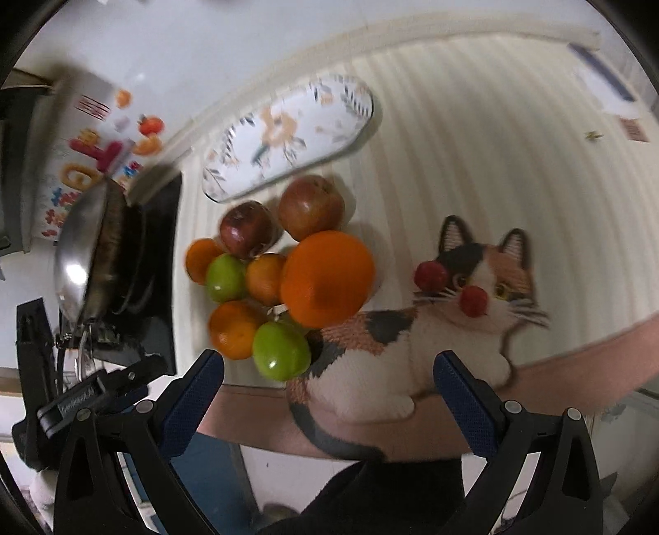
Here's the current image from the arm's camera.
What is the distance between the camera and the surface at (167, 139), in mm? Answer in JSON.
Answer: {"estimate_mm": 414}
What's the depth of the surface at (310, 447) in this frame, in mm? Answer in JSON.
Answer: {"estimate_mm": 243}
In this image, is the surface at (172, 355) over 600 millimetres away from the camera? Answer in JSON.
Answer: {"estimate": false}
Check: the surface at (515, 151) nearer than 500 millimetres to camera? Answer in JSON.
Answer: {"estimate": true}
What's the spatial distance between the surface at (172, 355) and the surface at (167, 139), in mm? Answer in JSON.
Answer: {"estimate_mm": 451}
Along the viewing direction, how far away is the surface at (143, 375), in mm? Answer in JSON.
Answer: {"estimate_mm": 185}
